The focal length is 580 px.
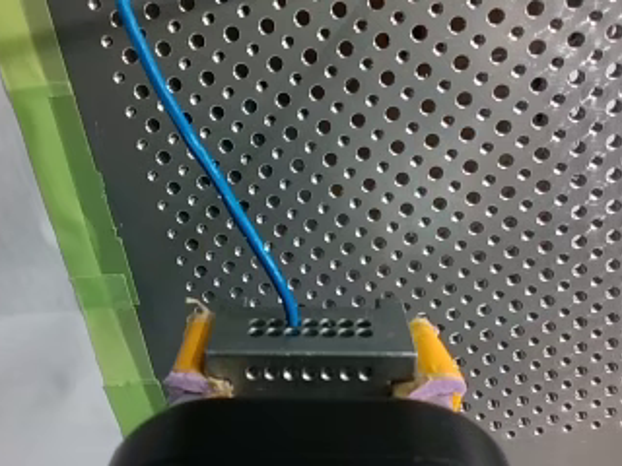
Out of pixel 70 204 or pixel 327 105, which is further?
pixel 70 204

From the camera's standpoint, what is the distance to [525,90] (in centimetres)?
32.9

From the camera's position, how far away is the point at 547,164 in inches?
13.58

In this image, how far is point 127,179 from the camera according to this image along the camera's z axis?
36.5 centimetres

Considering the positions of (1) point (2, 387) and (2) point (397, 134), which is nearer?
(2) point (397, 134)

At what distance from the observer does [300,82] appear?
334mm

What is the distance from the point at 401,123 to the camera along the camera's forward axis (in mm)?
340

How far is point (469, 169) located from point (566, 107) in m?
0.061

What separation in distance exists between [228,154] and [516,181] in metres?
0.172

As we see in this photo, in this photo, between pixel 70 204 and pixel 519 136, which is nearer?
pixel 519 136

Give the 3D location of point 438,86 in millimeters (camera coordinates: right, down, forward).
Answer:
(72, -82, 333)

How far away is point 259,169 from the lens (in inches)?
14.05

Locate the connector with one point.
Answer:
(317, 342)

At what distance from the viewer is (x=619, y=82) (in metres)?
0.324

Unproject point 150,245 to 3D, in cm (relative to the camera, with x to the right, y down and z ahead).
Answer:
(-10.5, 0.8, 38.3)

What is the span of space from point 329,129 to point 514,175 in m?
0.112

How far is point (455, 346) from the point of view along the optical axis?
40.1cm

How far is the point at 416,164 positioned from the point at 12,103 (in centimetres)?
24.3
